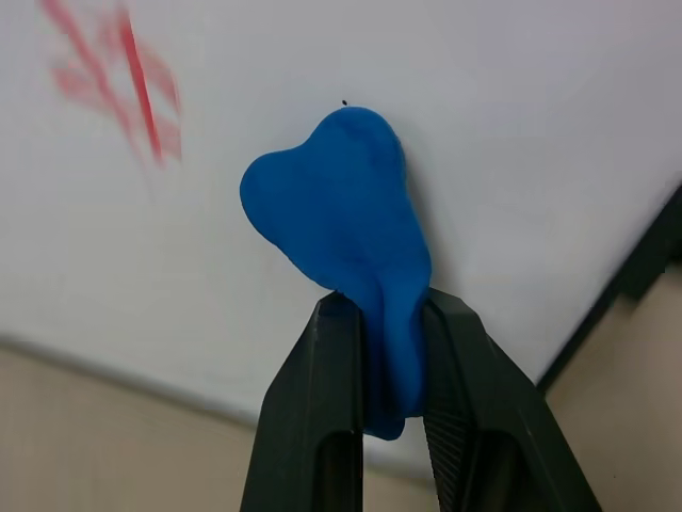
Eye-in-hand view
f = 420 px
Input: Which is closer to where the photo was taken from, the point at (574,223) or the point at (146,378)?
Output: The point at (574,223) is nearer.
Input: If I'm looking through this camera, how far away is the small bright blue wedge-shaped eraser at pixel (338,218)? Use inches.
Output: Its depth is about 3.7 inches.
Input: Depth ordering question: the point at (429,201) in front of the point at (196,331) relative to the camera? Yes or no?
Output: Yes.
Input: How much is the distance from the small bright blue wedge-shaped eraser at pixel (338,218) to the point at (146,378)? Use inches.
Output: About 4.3 inches apart.
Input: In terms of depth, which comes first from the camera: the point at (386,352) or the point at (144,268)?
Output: The point at (386,352) is nearer.
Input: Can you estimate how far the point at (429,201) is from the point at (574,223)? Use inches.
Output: My estimate is 1.4 inches.
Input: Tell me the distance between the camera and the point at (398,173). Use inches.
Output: Maybe 3.6 inches.
